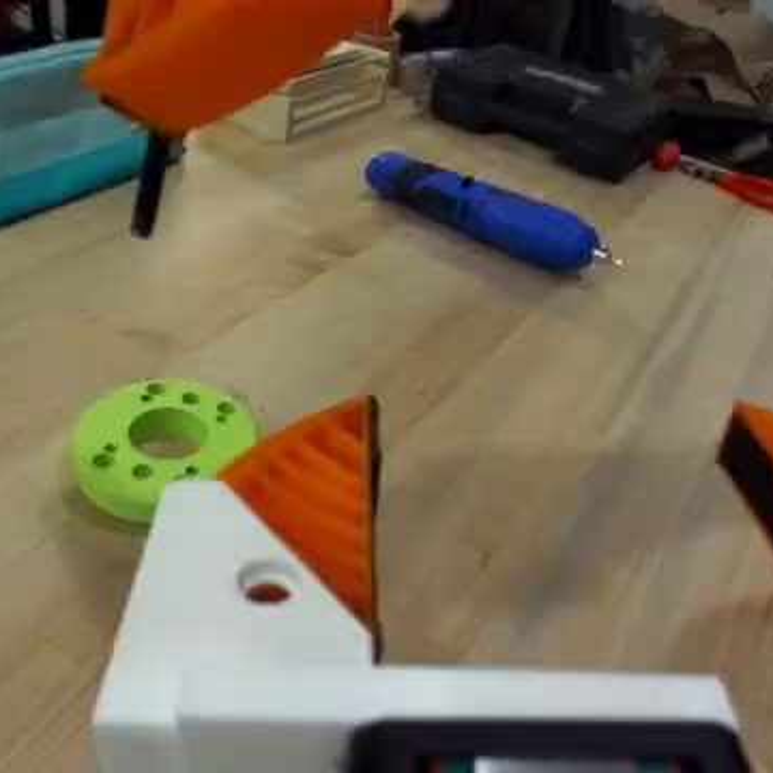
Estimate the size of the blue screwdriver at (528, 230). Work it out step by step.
Actual size ~ 22.8 cm
Endpoints: (366, 175), (619, 262)
Apparent size = sqrt((619 - 366)**2 + (262 - 175)**2) = 268 px
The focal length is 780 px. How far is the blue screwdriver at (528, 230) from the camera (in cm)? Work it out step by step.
Depth = focal length * actual size / apparent size = 780 * 22.8 / 268 = 66.4 cm
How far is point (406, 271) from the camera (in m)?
0.592
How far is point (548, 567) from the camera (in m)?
0.380
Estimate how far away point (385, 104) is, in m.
0.898
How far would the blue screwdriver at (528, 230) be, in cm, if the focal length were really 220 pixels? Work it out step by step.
Depth = focal length * actual size / apparent size = 220 * 22.8 / 268 = 18.7 cm
